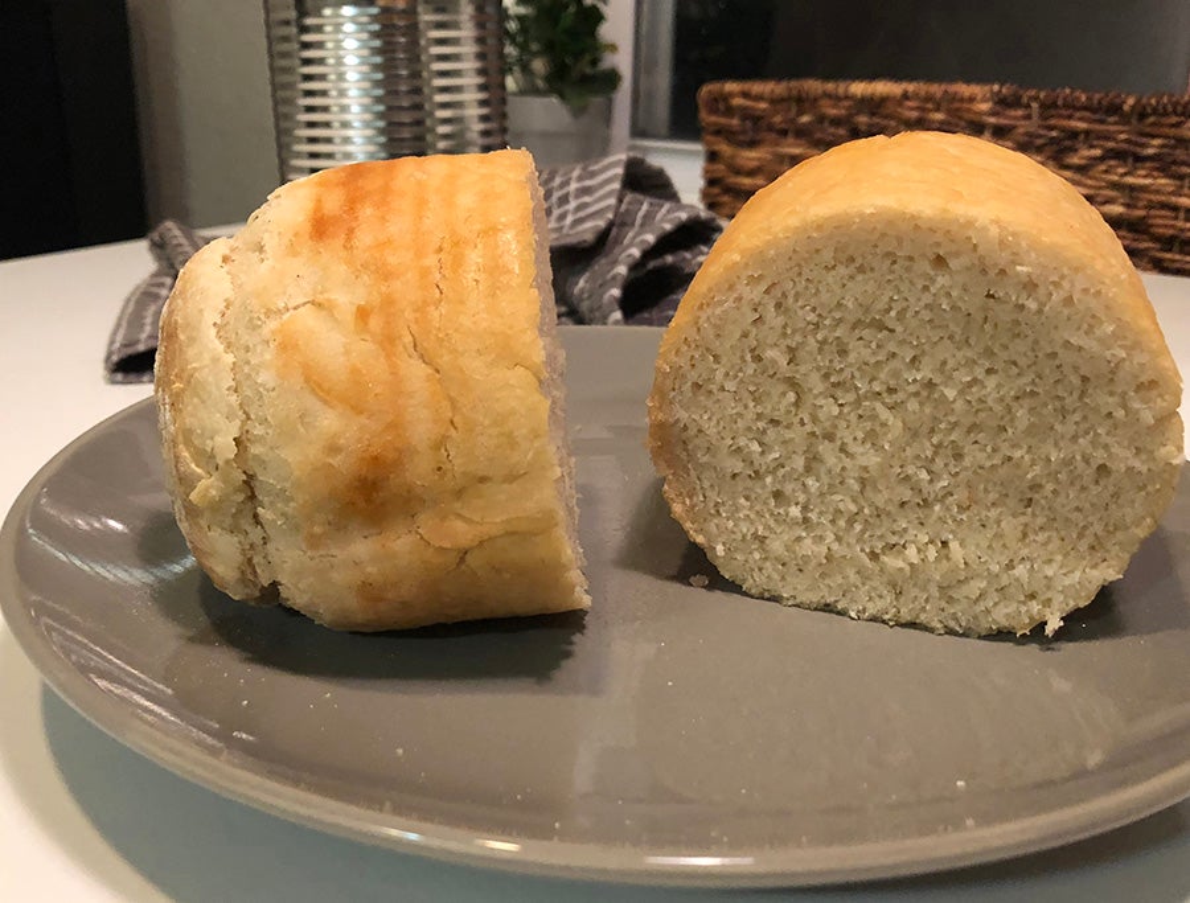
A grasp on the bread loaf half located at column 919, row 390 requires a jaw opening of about 9.5 cm.
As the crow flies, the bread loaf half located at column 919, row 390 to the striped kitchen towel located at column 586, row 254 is 20.9 cm.
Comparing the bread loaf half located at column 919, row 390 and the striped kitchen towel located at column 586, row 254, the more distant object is the striped kitchen towel.
